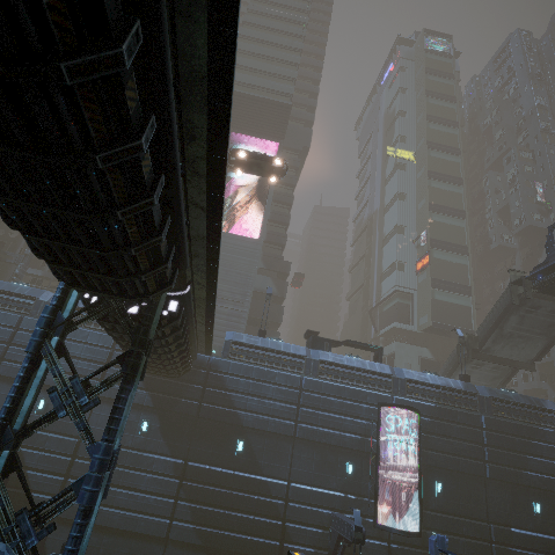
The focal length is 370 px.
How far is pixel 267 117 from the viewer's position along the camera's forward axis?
149 ft

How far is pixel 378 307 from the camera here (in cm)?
5657

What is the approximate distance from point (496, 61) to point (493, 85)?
6400 mm

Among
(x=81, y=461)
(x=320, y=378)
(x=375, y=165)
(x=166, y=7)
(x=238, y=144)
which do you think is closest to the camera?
(x=166, y=7)

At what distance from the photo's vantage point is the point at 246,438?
73.2 ft

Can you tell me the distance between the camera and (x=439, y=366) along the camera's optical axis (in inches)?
1872

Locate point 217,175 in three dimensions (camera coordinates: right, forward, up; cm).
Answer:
(-126, 757, 213)

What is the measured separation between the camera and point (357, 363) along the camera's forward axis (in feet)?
85.1

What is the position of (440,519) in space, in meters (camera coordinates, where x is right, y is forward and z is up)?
(9.30, 22.41, -13.83)

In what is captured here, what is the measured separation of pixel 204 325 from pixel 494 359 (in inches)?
982

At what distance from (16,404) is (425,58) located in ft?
263

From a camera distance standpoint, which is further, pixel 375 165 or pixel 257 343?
pixel 375 165

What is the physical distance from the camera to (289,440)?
2270 cm

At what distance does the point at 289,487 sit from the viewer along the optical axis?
21.7 m

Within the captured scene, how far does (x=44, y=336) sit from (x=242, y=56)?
48.5m

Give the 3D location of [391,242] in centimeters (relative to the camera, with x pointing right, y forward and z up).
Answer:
(1666, 5568, 524)

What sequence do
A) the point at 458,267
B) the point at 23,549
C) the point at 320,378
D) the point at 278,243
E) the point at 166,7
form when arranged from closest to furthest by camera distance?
the point at 166,7
the point at 23,549
the point at 320,378
the point at 278,243
the point at 458,267

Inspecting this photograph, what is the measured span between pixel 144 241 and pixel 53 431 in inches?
762

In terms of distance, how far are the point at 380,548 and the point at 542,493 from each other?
1118cm

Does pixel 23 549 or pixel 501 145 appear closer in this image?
pixel 23 549

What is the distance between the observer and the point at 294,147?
1976 inches

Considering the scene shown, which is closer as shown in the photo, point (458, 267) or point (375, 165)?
point (458, 267)

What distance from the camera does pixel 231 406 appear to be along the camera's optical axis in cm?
2265
